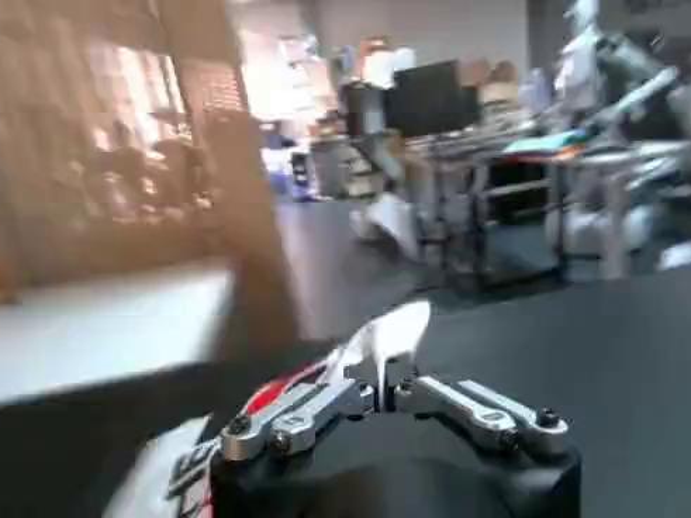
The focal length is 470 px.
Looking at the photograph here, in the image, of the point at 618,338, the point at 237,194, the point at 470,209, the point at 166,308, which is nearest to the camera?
the point at 618,338

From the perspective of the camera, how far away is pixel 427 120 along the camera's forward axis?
2408 mm

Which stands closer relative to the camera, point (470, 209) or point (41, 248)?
point (41, 248)

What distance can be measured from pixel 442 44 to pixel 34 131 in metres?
6.216

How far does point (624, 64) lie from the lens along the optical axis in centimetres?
274.7

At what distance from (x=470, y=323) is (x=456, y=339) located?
1.78 inches

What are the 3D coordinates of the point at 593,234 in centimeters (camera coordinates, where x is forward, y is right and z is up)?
(286.4, 155.4, 15.4)

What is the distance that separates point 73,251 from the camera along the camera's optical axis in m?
1.272

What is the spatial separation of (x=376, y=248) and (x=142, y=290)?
10.415 feet

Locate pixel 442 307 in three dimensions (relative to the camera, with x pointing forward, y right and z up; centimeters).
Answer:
(267.7, 56.4, -28.1)

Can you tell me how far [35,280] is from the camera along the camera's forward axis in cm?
129.0

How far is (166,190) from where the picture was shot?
123.4cm

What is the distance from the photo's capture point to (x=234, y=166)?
109.6cm

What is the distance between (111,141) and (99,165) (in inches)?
2.85

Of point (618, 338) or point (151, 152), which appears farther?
point (151, 152)

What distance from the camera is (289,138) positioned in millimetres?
6505

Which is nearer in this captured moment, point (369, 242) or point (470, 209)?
point (470, 209)

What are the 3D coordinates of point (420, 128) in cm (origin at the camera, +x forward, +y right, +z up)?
(243.5, 39.5, 68.4)

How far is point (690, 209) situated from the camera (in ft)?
10.192

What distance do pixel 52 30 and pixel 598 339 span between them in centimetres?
133.5

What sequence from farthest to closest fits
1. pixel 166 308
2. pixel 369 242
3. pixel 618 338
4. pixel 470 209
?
1. pixel 369 242
2. pixel 470 209
3. pixel 166 308
4. pixel 618 338

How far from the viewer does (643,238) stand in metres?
3.073

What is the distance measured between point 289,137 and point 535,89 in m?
3.393
